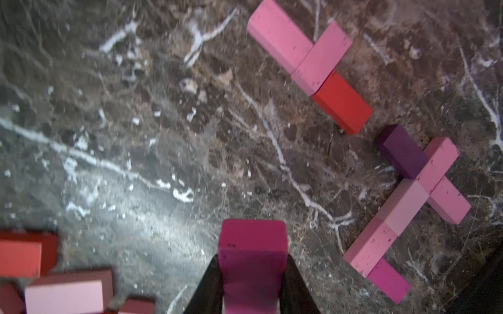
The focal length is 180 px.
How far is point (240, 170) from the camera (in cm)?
18.7
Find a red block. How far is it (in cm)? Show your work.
Pixel: (336, 97)
Edge pixels: (323, 83), (364, 124)
Size in pixels = sqrt((364 - 323)^2 + (124 - 83)^2) = 58 px
True size ≈ 6.1 cm
Distance = focal length * true size / size in pixels = 180 * 6.1 / 58 = 18.9 cm
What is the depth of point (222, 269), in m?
0.081
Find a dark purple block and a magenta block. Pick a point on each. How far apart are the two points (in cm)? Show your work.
Dark purple block: at (399, 148), depth ≈ 20.0 cm
Magenta block: at (385, 277), depth ≈ 21.4 cm
Gap in the image plane ≈ 14.5 cm
Depth gap = 21.4 - 20.0 = 1.4 cm
Distance = sqrt(gap in the image plane^2 + depth gap^2) = sqrt(14.5^2 + 1.4^2) = 14.6 cm
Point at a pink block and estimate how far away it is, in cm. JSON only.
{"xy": [271, 27], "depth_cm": 16.6}
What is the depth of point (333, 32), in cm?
17.6
